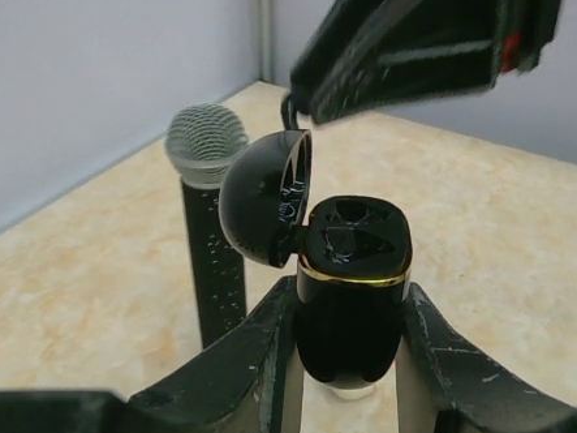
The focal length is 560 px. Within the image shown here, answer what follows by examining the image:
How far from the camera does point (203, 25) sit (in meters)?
0.864

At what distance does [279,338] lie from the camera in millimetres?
104

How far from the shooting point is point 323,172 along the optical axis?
737mm

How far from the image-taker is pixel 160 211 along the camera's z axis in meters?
0.666

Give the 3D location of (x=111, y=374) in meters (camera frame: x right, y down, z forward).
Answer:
(-0.144, 0.130, 0.476)

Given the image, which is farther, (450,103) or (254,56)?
(254,56)

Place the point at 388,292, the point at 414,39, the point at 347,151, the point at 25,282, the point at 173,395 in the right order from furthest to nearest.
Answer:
1. the point at 347,151
2. the point at 25,282
3. the point at 414,39
4. the point at 388,292
5. the point at 173,395

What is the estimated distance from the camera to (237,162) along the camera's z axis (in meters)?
0.110

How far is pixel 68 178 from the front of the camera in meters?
0.726

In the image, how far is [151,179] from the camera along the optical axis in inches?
28.48

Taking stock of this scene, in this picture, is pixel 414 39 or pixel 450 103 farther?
pixel 450 103

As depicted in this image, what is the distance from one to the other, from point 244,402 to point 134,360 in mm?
443

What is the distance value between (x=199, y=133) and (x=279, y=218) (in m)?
0.254

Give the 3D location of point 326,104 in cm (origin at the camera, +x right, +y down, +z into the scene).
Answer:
(1.6, -4.6, 23.4)

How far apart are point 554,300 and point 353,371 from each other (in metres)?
0.499

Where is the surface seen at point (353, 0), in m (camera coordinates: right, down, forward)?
(0.027, -0.088, 0.229)

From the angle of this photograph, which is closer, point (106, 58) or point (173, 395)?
point (173, 395)

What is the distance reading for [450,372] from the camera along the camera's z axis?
0.083 m

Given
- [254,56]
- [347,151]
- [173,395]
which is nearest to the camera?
[173,395]

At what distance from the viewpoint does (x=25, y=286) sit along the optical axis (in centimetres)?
56.5

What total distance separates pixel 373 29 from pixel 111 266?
445mm

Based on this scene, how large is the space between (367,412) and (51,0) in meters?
0.542

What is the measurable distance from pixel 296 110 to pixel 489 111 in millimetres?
693
